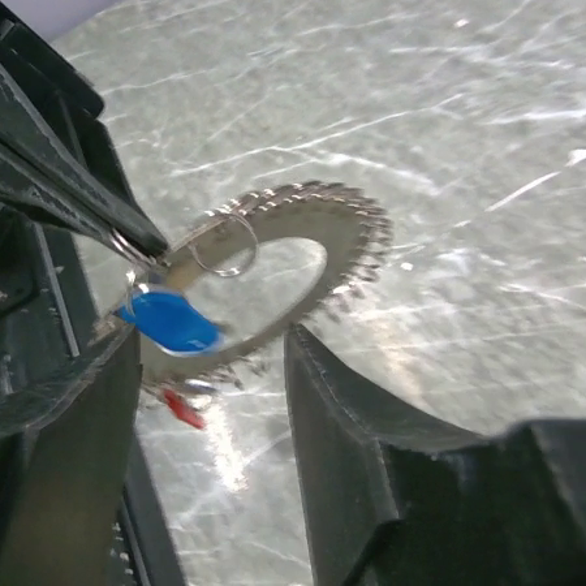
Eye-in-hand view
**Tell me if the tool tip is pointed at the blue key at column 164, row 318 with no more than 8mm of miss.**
No.

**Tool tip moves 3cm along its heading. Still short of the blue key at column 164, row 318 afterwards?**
No.

